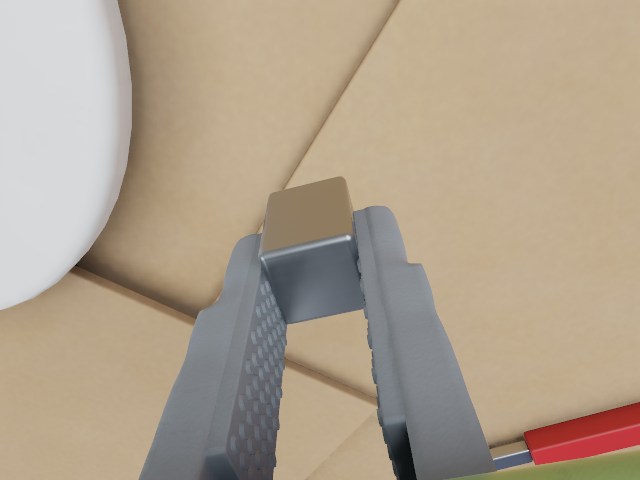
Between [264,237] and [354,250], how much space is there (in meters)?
0.02

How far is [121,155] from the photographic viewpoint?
223 millimetres

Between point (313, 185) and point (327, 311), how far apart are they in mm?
38

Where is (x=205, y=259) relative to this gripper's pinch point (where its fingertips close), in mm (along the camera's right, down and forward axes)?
(-72, 16, 142)

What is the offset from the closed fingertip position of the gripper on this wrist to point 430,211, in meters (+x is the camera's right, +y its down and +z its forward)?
(0.063, -0.013, 0.115)

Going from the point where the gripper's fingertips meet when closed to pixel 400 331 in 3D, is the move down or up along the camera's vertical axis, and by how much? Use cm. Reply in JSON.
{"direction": "down", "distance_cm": 1.9}

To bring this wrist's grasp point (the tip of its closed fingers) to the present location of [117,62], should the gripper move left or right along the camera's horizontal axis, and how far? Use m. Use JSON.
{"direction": "left", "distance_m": 0.089}

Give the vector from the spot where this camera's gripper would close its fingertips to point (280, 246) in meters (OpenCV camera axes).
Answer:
(-0.009, 0.005, -0.036)

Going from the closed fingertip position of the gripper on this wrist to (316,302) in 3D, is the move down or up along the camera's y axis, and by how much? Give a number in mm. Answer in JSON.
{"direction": "down", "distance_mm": 19}

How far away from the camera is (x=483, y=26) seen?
0.700ft

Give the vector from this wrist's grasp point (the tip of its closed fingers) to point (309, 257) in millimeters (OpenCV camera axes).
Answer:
(-3, 8, -37)

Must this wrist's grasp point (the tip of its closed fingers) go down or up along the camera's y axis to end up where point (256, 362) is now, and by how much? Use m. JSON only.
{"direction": "down", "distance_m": 0.028}

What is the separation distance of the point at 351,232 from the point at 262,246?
2.2 cm

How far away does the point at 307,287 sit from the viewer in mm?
114

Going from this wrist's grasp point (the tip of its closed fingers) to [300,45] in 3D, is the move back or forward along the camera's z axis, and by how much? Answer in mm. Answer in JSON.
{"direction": "forward", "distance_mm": 79}

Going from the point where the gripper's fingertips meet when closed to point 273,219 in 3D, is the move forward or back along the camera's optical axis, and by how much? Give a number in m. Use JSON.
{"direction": "back", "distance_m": 0.024}

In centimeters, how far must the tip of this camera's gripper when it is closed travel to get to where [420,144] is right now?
11.9

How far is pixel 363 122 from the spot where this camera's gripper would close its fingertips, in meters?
0.11

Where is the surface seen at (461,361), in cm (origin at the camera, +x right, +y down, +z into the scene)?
(9.8, 8.4, 31.9)

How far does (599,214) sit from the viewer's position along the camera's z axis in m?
0.26
